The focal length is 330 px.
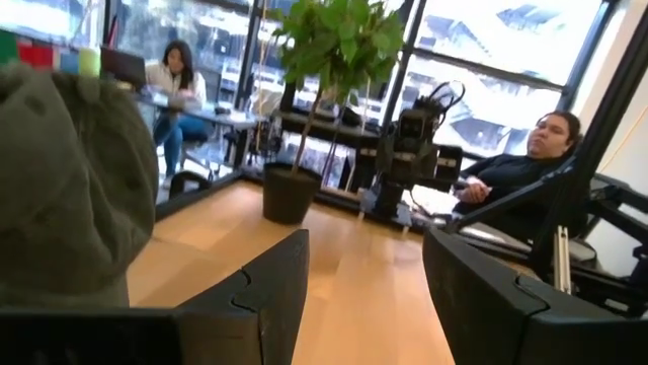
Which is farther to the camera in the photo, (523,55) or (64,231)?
(523,55)

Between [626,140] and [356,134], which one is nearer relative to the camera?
[356,134]

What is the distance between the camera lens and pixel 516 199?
68.7cm

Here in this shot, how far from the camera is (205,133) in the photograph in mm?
2784

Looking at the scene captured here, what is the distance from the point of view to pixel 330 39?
460mm

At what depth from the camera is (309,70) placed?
1.601 feet

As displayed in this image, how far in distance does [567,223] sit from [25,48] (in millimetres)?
2742

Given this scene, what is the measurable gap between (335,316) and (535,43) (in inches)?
119.42

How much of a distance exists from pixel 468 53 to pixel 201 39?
2459 millimetres

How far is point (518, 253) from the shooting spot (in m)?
0.735

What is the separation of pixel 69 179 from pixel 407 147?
521 mm

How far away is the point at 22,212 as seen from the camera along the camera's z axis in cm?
15.3

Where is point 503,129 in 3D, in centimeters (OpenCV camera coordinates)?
(151.8, -48.5, 280.2)

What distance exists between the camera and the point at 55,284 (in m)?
0.185

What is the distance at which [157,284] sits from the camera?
1.173 feet

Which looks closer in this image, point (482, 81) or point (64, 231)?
point (64, 231)

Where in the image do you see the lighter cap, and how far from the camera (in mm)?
[61, 193], 164 mm

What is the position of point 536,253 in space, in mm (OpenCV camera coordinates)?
(458, 149, 712)
